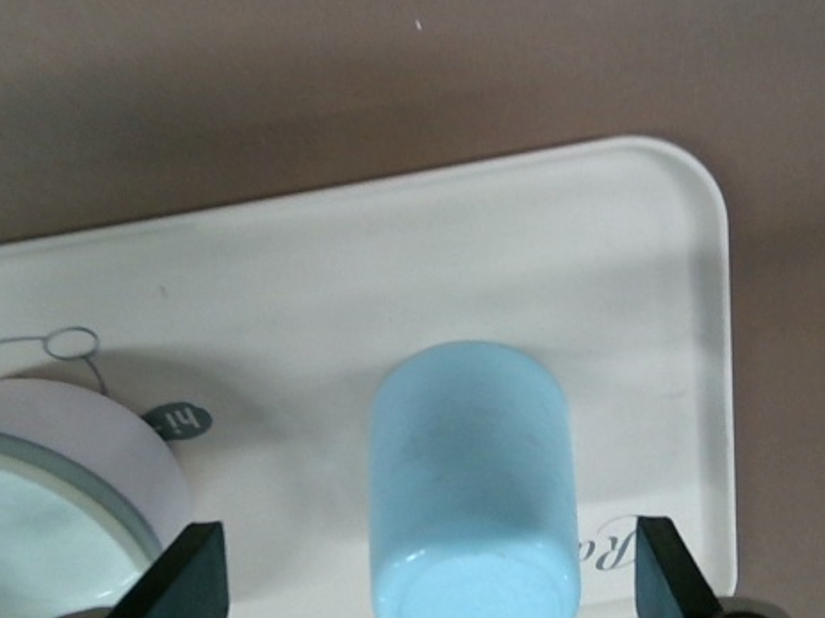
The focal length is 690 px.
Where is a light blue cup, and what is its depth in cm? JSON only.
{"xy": [474, 531], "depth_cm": 17.3}
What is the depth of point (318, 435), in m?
0.256
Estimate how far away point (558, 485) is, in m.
0.205
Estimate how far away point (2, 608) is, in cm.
25.1
